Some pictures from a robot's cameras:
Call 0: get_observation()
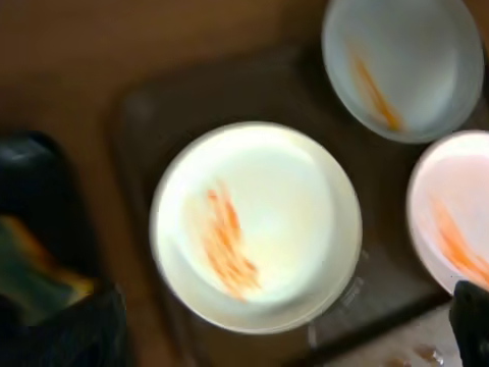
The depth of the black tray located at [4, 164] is 27.5 cm.
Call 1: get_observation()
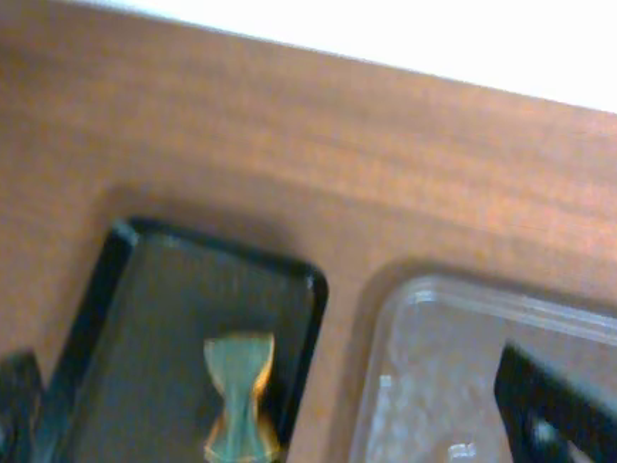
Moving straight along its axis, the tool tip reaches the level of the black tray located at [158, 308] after 24.9 cm.
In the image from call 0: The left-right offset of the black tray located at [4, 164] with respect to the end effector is 24.0 cm to the left.
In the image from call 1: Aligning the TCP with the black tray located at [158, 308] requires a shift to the left.
